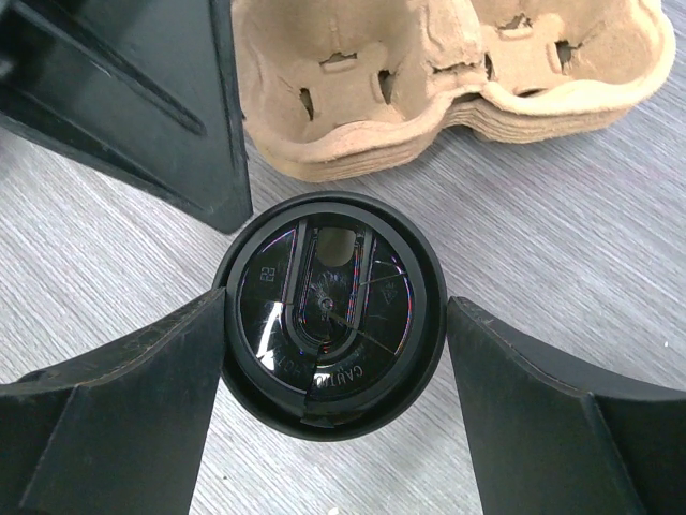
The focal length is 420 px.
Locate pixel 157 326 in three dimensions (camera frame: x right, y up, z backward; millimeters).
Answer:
(-49, -18, -109)

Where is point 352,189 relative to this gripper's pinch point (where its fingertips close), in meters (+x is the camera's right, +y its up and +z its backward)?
(0.007, 0.060, -0.111)

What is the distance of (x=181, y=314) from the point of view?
0.392ft

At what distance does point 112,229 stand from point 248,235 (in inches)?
6.47

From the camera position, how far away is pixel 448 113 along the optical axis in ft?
0.69

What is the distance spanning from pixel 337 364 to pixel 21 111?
0.11 m

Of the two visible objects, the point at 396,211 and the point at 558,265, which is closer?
the point at 396,211

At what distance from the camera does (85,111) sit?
10.5 centimetres

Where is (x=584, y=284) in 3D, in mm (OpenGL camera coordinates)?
(138, -16, -239)

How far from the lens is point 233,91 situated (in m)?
0.11

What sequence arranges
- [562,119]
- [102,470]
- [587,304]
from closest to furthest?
1. [102,470]
2. [562,119]
3. [587,304]

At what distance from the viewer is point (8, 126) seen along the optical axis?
0.09 meters

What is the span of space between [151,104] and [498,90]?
0.491 ft

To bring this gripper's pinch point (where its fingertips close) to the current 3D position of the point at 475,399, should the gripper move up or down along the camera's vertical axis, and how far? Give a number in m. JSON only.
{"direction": "down", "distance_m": 0.022}

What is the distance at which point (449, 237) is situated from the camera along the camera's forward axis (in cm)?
25.0

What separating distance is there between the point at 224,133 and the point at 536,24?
21.7 cm

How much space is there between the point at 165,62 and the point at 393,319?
0.10 metres

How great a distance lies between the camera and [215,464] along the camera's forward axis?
23.1 cm

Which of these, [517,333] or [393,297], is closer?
[517,333]

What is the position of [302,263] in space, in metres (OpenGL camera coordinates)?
(-0.014, -0.002, -0.144)

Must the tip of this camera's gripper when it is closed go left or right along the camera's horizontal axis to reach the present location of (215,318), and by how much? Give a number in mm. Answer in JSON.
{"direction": "left", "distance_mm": 38}

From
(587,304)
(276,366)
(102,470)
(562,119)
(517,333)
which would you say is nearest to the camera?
(102,470)

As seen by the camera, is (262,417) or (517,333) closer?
(517,333)

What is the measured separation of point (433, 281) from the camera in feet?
0.48

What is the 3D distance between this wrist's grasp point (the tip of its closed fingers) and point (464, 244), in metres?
0.13

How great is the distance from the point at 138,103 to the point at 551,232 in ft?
0.74

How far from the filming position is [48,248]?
26.5 centimetres
